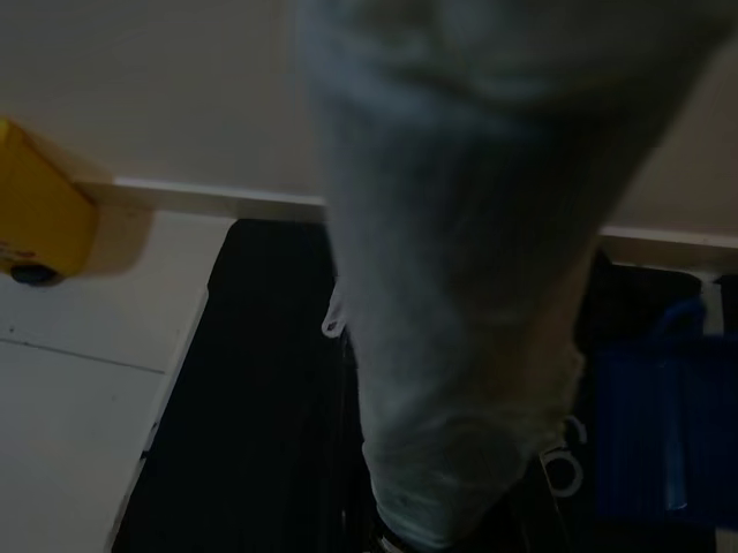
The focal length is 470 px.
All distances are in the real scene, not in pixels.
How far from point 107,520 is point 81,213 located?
570 millimetres

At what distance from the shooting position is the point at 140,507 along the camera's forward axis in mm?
729

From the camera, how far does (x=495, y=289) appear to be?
44 mm

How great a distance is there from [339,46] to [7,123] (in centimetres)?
99.9

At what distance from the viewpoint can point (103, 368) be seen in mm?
841

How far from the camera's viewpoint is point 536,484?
6.4 centimetres

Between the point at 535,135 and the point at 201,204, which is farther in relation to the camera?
the point at 201,204

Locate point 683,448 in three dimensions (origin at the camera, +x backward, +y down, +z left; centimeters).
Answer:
(-66.2, 24.5, -44.1)

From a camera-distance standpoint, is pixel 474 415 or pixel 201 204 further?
pixel 201 204

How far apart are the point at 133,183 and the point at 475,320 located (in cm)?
99.2

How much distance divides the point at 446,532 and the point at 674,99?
2.18 inches

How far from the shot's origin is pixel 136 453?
0.77 meters

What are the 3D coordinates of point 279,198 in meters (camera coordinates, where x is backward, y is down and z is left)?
(-0.836, -0.138, 0.166)

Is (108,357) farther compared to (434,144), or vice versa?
(108,357)

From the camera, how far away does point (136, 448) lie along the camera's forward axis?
771mm

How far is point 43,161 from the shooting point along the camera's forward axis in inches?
33.54

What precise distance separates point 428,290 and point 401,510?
3.2cm

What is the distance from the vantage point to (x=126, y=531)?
71.8 cm

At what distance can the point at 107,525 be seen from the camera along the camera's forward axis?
72.8 cm

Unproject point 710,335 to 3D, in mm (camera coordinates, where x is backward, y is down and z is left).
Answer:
(-705, 90, -512)
